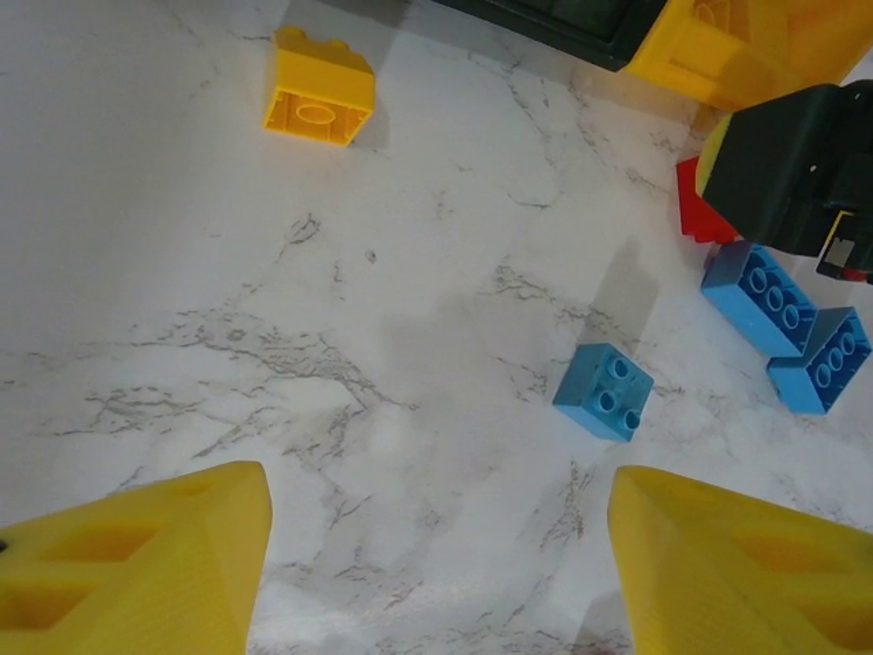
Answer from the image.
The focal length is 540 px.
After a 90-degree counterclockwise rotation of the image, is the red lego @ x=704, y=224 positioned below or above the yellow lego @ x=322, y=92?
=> Above.
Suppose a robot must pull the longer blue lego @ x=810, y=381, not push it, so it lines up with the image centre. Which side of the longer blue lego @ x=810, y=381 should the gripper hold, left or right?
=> Left.
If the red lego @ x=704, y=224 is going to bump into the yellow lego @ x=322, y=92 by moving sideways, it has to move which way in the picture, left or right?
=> Left.
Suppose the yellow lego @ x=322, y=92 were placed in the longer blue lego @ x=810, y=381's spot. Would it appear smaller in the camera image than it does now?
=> Yes.
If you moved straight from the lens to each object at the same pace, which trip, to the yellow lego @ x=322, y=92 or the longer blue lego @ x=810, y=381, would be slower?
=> The longer blue lego.
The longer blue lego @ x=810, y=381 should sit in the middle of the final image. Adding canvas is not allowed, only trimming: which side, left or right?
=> Left.
